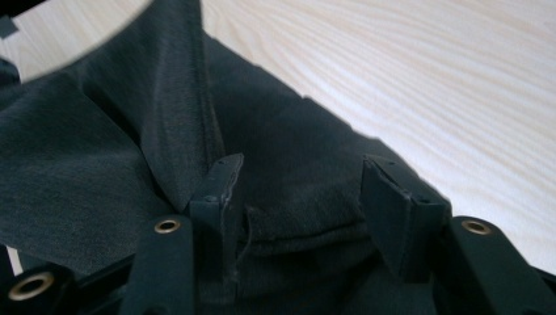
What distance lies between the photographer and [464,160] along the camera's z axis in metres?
0.186

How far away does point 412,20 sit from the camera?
257mm

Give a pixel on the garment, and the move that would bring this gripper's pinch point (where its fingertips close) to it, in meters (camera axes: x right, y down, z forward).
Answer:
(295, 190), offset (0.004, 0.017, 0.084)

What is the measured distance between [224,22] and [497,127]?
0.851 ft

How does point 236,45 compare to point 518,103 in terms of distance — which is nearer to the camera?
point 518,103

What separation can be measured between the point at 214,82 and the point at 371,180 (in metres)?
0.203

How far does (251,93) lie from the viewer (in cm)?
24.7

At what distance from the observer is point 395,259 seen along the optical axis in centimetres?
7.8

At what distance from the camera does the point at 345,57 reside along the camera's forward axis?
0.812 ft

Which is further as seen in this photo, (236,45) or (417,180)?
(236,45)

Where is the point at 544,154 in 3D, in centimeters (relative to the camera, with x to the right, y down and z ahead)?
(17.0, -0.2, 18.0)

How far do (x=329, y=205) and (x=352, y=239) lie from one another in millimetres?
25

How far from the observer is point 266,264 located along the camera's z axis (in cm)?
17.3

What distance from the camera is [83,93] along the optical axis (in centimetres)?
25.2

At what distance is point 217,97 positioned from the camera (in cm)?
25.0

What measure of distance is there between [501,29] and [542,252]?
183 millimetres

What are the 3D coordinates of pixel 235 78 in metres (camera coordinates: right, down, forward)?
(-0.038, -0.072, 0.258)

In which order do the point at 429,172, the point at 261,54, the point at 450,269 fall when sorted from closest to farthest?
1. the point at 450,269
2. the point at 429,172
3. the point at 261,54
